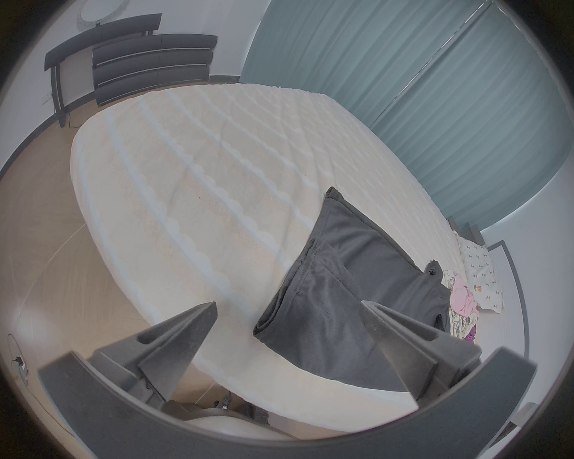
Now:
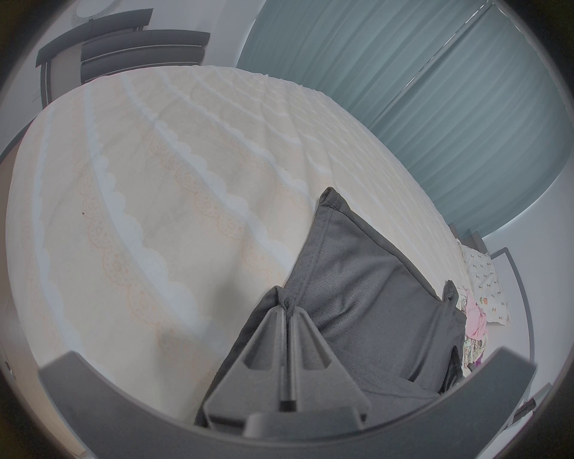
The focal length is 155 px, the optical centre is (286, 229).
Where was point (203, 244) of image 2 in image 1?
[271, 214]
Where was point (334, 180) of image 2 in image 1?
[335, 181]
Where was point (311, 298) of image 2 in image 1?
[323, 242]
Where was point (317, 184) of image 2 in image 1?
[324, 184]
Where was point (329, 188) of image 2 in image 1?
[331, 187]
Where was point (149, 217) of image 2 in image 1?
[243, 201]
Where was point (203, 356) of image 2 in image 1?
[276, 263]
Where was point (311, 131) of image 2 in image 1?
[319, 142]
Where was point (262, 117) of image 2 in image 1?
[285, 135]
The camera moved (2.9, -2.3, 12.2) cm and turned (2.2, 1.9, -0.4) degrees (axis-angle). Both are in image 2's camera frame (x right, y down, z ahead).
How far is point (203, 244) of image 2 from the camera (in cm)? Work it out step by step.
Same point in image 1: (271, 214)
Lens distortion: too large to triangulate
Depth ~ 9.9 cm
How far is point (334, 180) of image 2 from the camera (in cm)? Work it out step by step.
Same point in image 1: (335, 181)
Lens distortion: small
Corrected for the turn = (335, 181) rotated by (-2.2, -1.9, 0.4) degrees = (329, 188)
Disparity in y = 188 - 180 = 8 px, too small to triangulate
Depth ~ 21.8 cm
